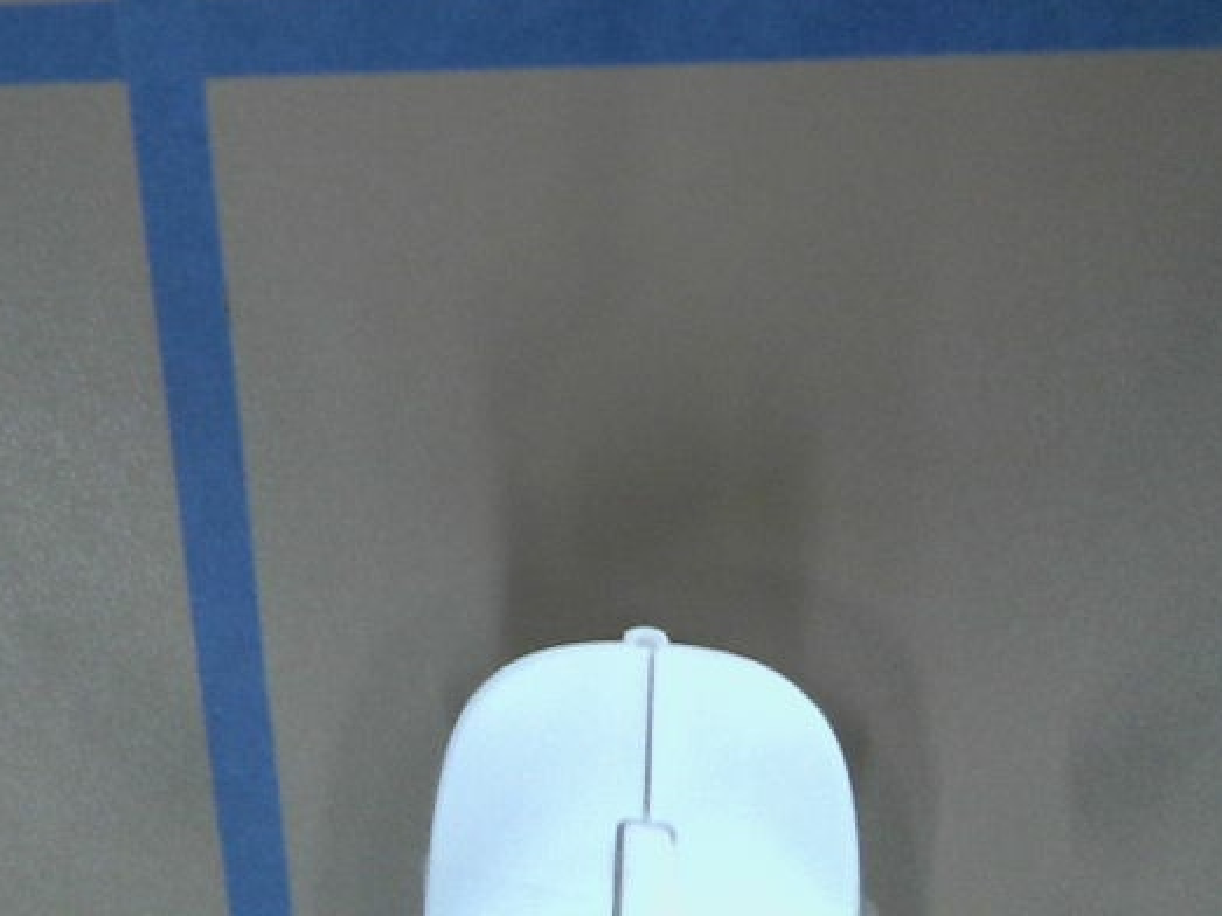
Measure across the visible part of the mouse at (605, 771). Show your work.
Real size ≈ 5.0 cm
Edge pixels: (442, 771), (846, 771)
Apparent size = 846 - 442 = 404 px
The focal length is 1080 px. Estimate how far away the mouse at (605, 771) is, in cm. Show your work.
Distance from the camera = focal length × real size / apparent size = 1080 × 5.0 / 404 = 13.4 cm
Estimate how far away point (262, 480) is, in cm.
15.7
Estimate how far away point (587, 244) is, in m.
0.15
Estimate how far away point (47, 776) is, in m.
0.17
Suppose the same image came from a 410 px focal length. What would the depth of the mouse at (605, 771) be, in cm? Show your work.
Distance from the camera = focal length × real size / apparent size = 410 × 5.0 / 404 = 5.1 cm
